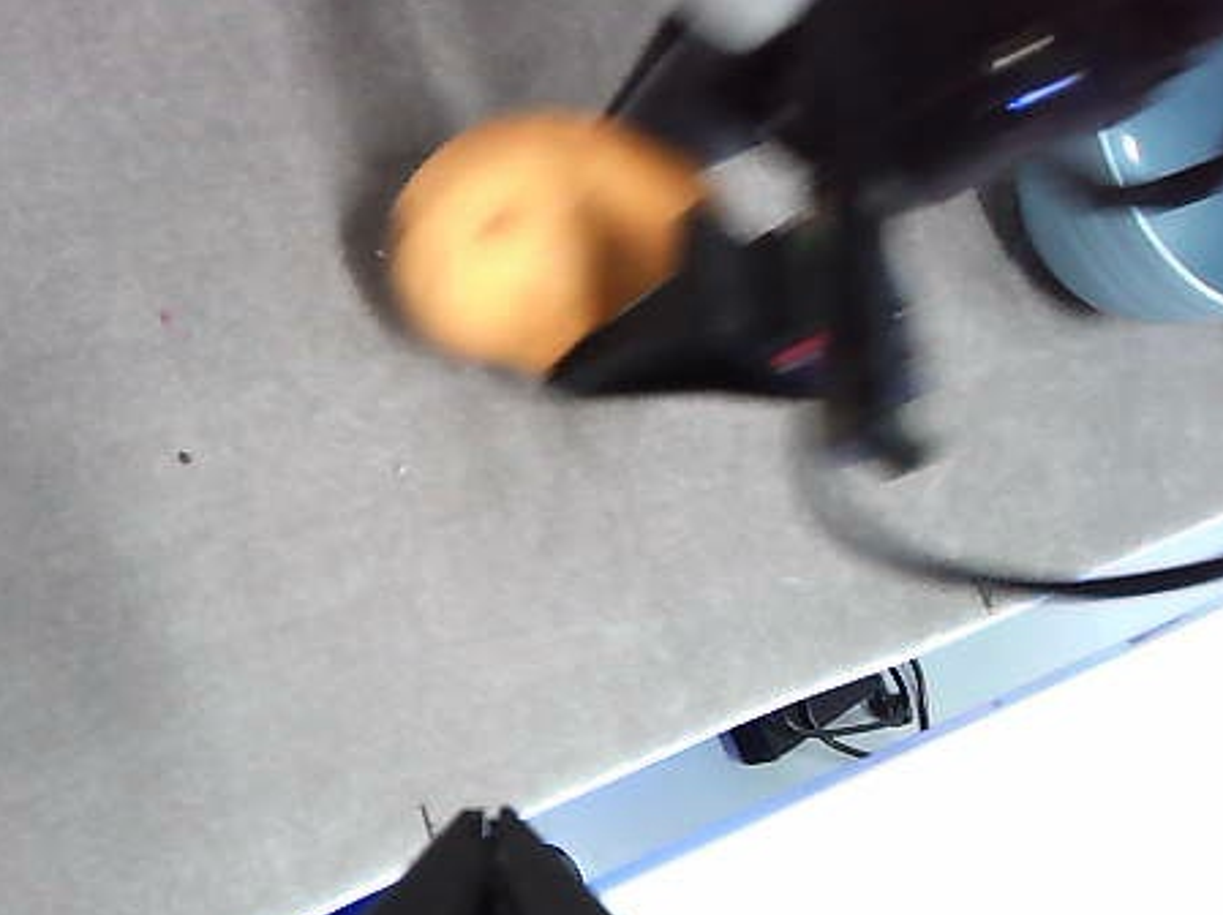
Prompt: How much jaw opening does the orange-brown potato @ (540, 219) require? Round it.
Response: The orange-brown potato @ (540, 219): about 7 cm.

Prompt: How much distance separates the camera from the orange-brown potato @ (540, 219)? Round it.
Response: It's roughly 30 cm from the lens.

